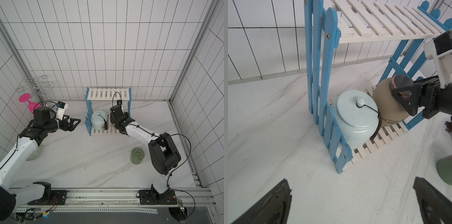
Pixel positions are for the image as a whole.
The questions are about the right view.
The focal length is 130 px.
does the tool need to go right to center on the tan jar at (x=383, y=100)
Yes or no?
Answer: yes
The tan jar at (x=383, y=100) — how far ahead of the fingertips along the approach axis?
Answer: Roughly 0.250 meters ahead of the tips.
